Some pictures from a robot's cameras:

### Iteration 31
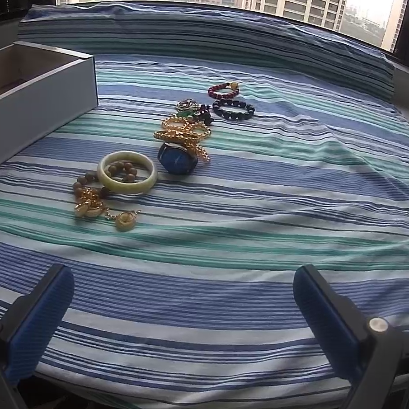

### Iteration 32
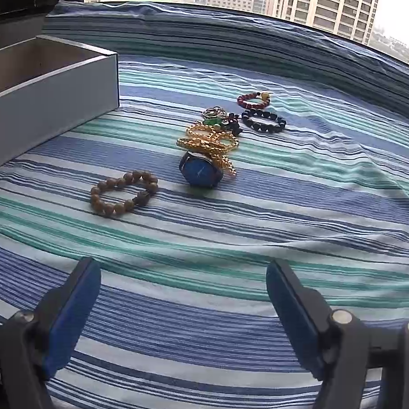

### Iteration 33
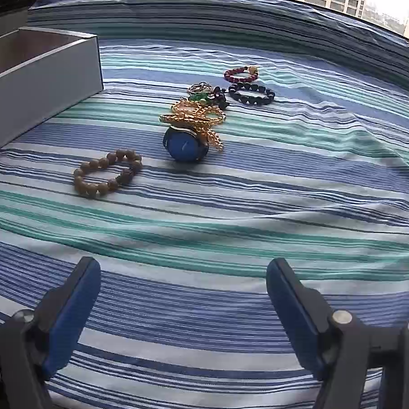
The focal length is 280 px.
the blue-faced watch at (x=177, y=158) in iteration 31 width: 5 cm
